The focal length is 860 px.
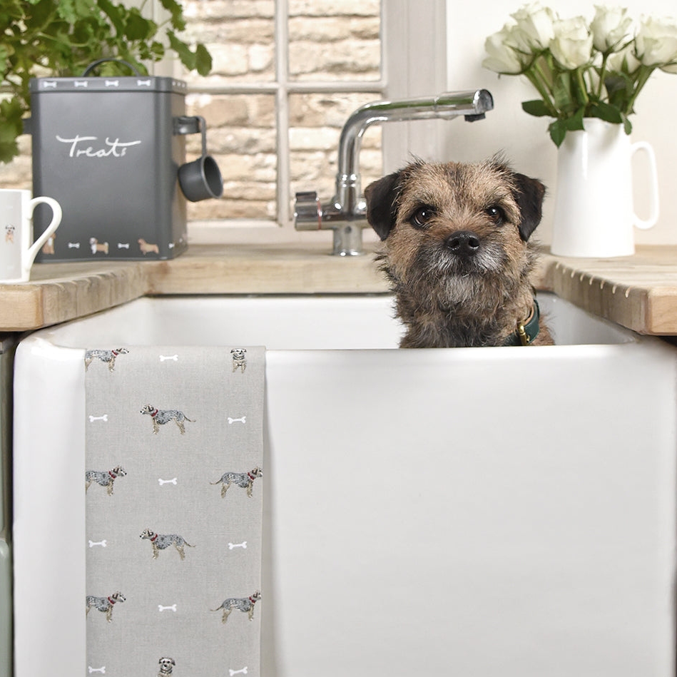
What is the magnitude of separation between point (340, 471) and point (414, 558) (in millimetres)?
117

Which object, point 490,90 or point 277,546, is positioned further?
point 490,90

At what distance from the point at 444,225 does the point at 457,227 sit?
0.06 ft

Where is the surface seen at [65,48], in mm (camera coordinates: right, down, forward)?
(-486, -515, 1540)

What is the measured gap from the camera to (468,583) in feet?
2.86

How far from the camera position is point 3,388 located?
87 cm

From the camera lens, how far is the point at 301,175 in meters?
2.07

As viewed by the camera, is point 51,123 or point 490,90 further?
point 490,90

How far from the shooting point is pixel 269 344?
1478mm

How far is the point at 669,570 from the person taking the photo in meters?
0.88

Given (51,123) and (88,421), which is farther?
(51,123)

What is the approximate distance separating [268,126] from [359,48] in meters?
0.28

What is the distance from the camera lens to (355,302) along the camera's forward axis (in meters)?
1.47

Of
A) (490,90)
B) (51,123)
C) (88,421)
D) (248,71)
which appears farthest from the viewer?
(248,71)

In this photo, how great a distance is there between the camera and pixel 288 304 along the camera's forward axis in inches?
57.5

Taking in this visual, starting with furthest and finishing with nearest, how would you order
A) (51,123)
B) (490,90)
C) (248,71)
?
(248,71), (490,90), (51,123)

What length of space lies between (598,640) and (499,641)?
0.33 feet

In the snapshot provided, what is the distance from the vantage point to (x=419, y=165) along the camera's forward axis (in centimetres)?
126

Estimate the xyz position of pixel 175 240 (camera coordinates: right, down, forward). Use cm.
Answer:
(-28, -17, 149)

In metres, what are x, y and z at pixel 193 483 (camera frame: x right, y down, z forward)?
(-0.14, 0.14, 0.85)

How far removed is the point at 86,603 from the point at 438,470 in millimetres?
372

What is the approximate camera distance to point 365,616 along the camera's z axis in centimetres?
88

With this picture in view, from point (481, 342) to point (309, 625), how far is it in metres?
0.47
